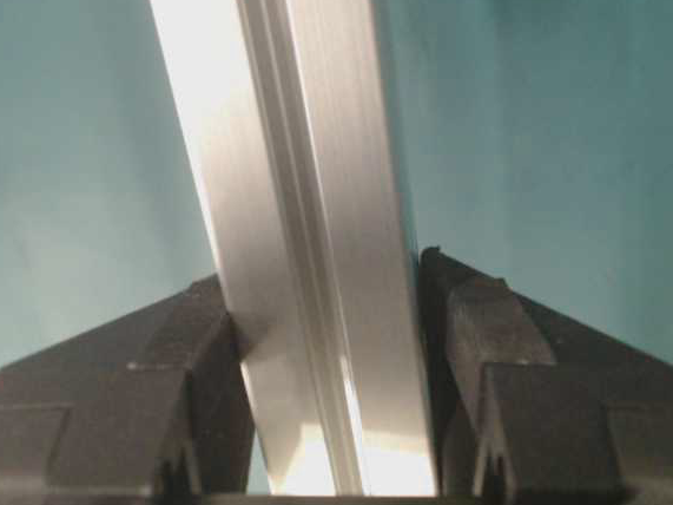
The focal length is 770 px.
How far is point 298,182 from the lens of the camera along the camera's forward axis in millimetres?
119

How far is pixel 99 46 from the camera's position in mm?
327

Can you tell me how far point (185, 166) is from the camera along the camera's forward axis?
0.345 m

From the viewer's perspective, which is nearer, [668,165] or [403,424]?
[403,424]

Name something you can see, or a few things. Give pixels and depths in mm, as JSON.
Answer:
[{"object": "rail", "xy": [301, 202], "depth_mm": 120}]

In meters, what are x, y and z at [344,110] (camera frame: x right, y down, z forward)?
(0.001, -0.021, 0.113)

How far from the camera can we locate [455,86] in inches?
12.73

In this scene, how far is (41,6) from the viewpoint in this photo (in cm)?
32.1

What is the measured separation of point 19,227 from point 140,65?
10.1 centimetres

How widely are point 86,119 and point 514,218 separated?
0.195 meters

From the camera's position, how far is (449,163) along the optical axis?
33.6cm

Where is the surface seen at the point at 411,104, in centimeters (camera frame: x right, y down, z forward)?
(3.2, -6.3, 32.7)

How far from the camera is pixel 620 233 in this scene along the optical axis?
1.123 ft

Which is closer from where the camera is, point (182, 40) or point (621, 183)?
point (182, 40)

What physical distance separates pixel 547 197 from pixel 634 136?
43 mm

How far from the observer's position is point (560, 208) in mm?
339

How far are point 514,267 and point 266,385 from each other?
0.240 meters

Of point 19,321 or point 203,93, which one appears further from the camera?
point 19,321
